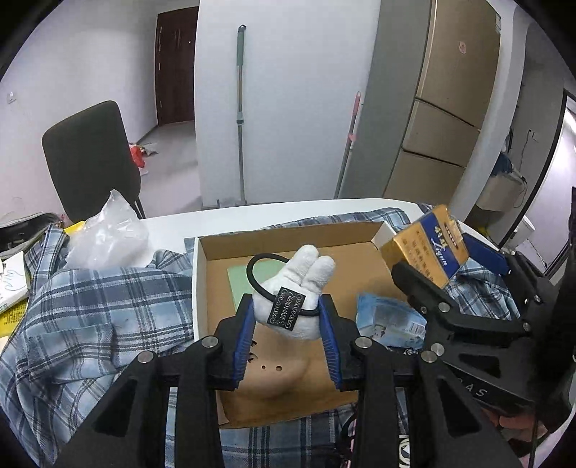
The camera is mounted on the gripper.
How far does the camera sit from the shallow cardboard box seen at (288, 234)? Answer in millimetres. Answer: 252 mm
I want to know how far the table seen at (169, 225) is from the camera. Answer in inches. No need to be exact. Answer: 12 in
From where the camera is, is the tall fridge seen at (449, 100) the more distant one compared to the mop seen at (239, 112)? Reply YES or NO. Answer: NO
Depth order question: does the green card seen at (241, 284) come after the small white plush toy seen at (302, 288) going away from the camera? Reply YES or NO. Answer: YES
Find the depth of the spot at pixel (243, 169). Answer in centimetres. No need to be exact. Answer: 127 cm
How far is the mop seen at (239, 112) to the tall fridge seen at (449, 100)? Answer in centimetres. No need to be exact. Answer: 104 cm
